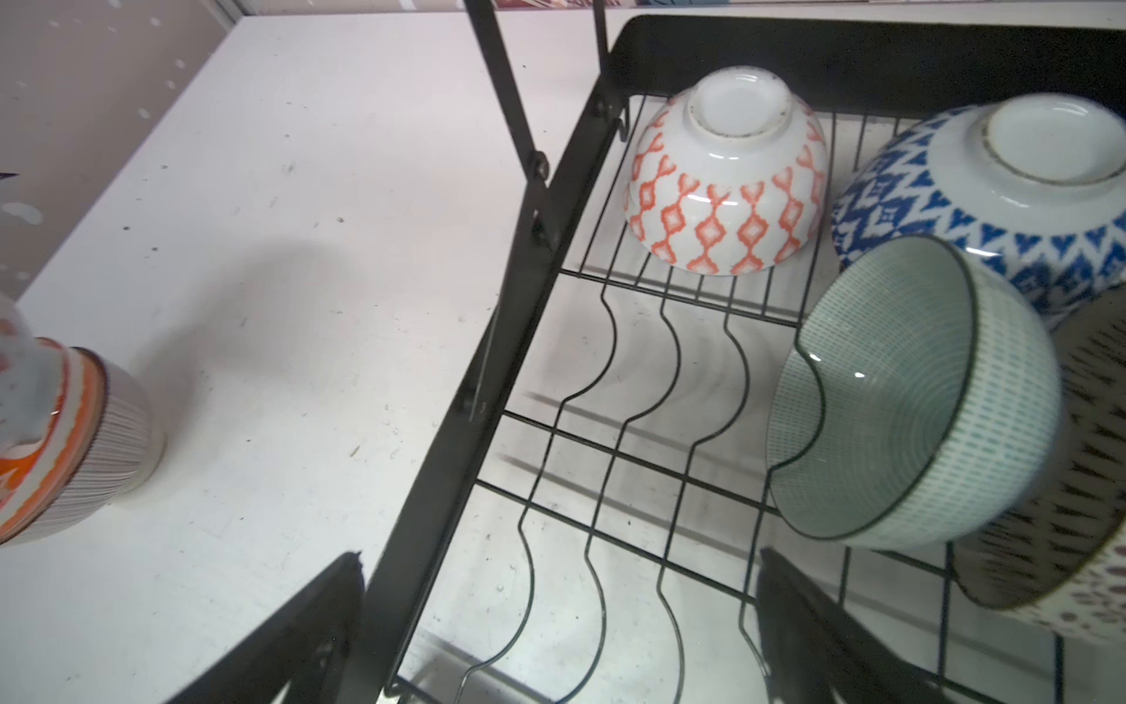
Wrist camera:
width (the orange-red diamond bowl at x=725, y=182):
10.0 centimeters.
deeper object, the orange-red diamond bowl at x=725, y=182 vs the teal-green bowl at x=902, y=396:
The orange-red diamond bowl.
camera-nearest of the blue bowl at x=987, y=195 and the grey-striped bowl at x=116, y=427:
The blue bowl.
